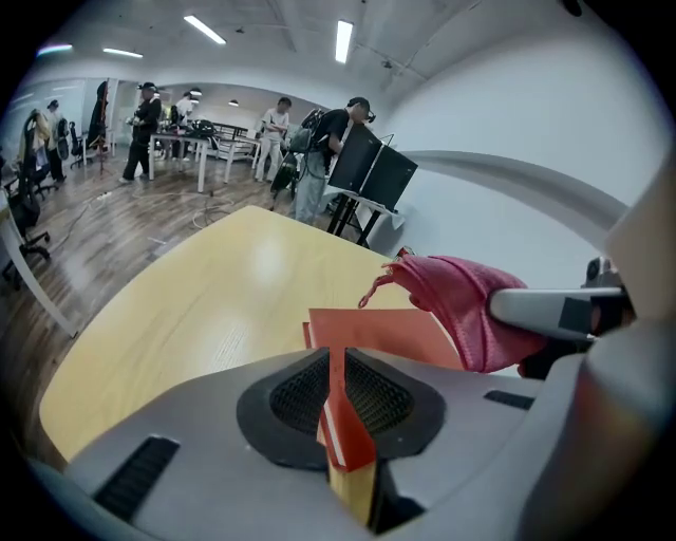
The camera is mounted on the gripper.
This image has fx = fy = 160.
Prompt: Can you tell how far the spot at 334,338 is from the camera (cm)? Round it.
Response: 17 cm.

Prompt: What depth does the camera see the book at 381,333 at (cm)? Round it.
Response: 20 cm.

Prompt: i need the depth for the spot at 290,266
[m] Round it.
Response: 0.29 m.

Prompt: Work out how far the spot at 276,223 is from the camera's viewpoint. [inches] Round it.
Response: 16 in.

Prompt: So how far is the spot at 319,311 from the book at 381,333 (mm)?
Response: 91 mm.

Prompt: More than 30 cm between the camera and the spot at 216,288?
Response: No.

